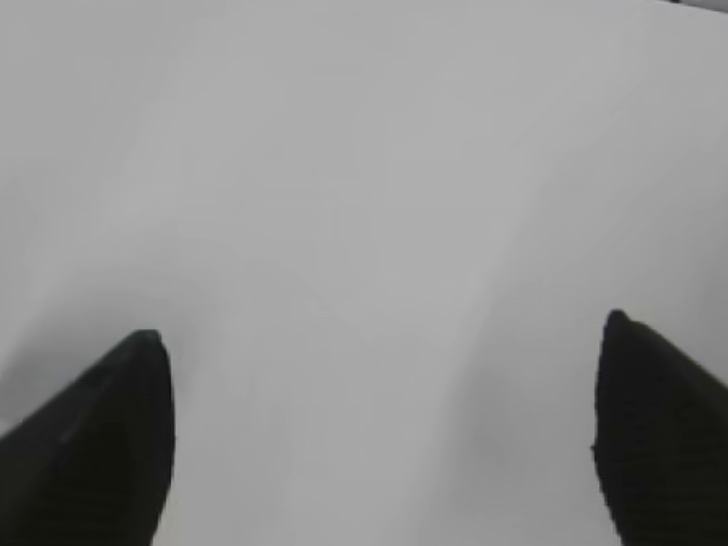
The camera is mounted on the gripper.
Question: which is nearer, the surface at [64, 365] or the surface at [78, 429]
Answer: surface at [78, 429]

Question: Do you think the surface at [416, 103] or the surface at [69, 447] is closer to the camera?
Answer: surface at [69, 447]

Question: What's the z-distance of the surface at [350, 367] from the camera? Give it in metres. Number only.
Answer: 0.284

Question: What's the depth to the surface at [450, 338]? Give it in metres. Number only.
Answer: 0.280

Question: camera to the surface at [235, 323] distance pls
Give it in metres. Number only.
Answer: 0.300

